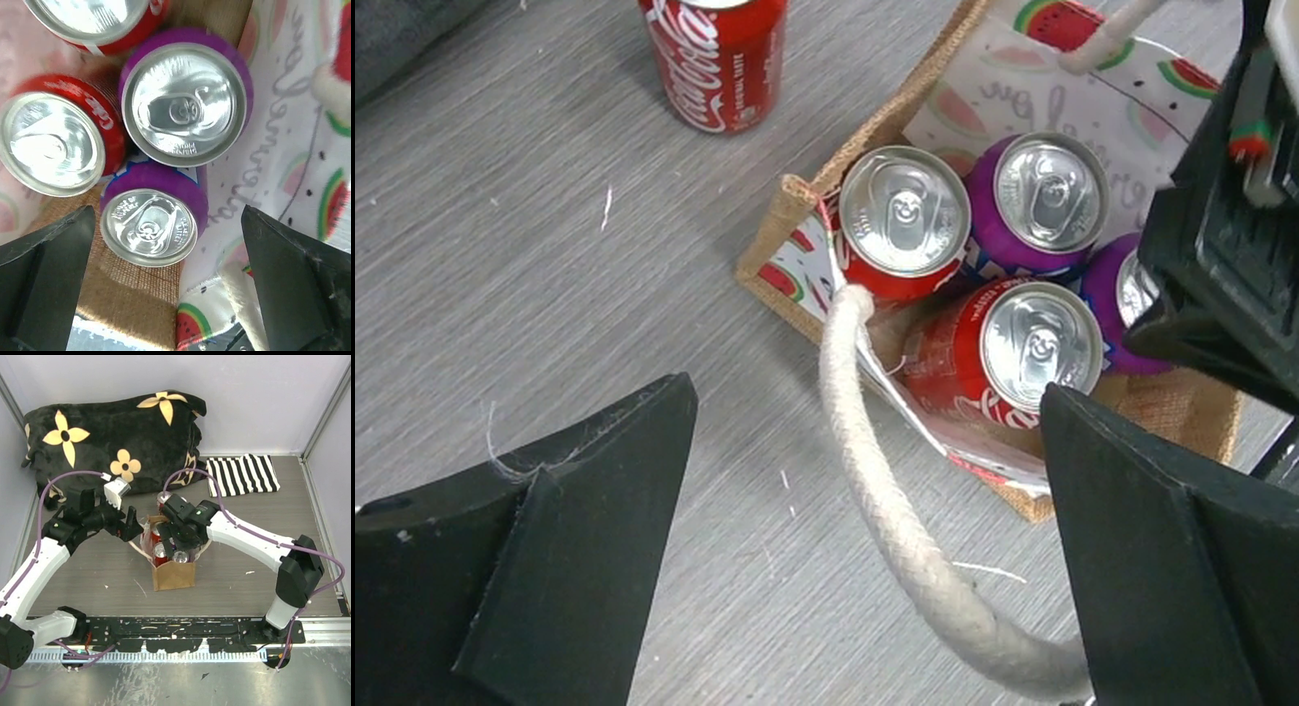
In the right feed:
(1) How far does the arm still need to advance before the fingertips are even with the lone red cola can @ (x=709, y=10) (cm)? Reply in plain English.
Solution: Roughly 17.0 cm.
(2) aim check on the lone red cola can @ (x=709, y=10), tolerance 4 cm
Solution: No.
